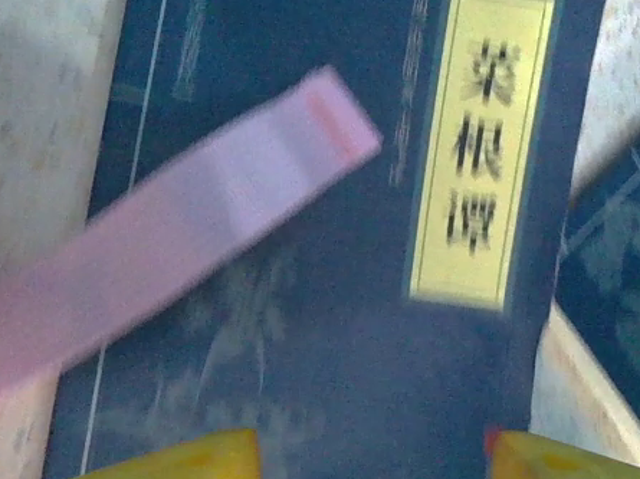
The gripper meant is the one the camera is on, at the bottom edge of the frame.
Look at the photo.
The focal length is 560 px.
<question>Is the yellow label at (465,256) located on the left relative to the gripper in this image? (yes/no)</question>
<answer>no</answer>
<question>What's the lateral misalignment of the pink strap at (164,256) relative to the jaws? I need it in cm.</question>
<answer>left 5.1cm</answer>
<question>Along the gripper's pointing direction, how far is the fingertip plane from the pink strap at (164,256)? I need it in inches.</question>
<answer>approx. 2.0in</answer>
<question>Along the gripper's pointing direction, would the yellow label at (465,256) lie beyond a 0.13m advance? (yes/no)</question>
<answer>no</answer>
